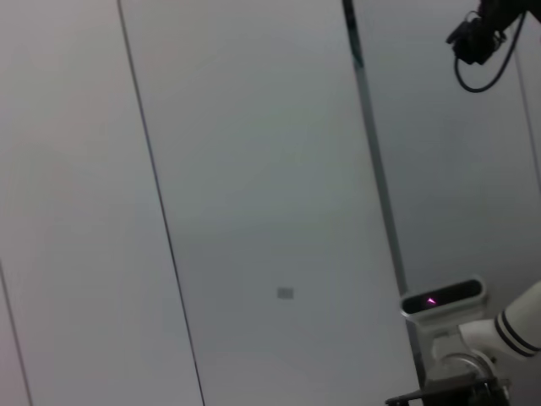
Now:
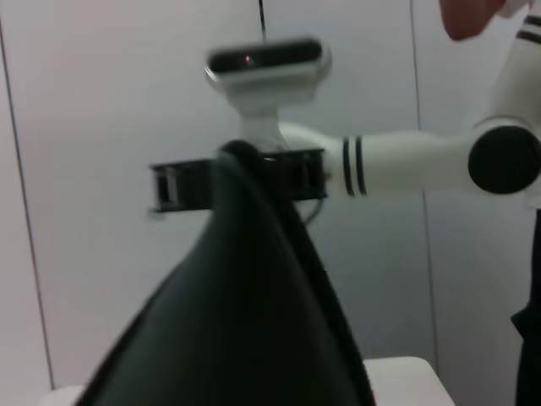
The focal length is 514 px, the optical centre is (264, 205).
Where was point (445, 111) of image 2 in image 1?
out of view
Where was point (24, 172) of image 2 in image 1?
[180, 276]
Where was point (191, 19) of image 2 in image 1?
[301, 136]
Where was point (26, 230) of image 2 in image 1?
[186, 324]
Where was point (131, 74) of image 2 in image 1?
[256, 187]
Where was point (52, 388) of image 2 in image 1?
out of view
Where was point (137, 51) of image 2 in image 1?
[259, 168]
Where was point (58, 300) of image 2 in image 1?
[215, 380]
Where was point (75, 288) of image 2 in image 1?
[228, 370]
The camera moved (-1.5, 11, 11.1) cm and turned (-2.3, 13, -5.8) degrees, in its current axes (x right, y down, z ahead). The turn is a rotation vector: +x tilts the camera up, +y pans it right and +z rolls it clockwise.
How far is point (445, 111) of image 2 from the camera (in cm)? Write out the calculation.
Match in image 1: out of view, so can't triangulate
Depth ~ 106.4 cm
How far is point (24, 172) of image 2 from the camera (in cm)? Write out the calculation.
Match in image 1: (180, 276)
Lens distortion: small
Without the rotation = (180, 276) rotated by (2.3, -13, 5.8) degrees = (48, 244)
Parallax in y = 244 - 172 = 72 px
Pixels from centre = 244 - 205 = 39 px
Depth = (focal length * move down - pixels from centre * move ahead) / parallax = (514 * 11 - 39 * 11.1) / 72 = (5654 - 432.9) / 72 = 5221.1 / 72 = 72.5 cm
